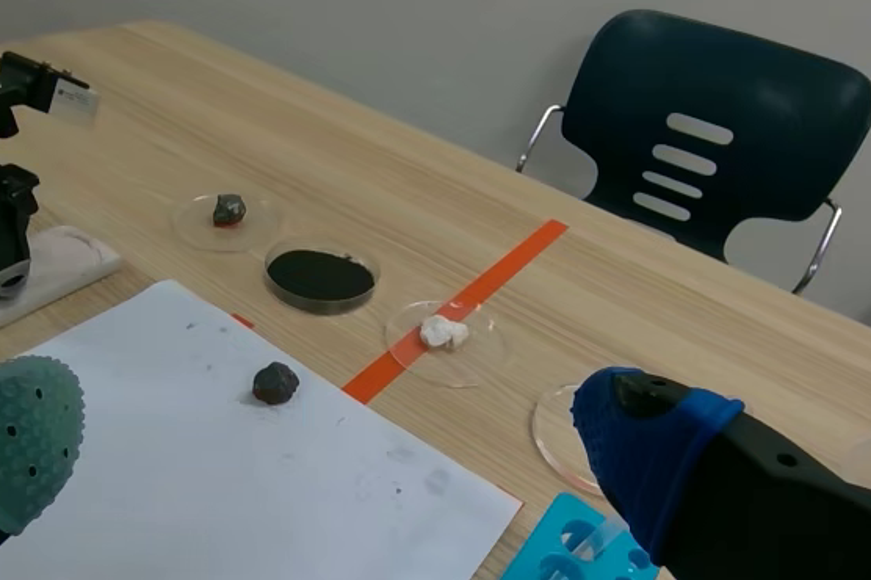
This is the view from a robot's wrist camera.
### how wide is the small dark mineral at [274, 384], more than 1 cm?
yep

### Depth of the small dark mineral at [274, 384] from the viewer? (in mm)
367 mm

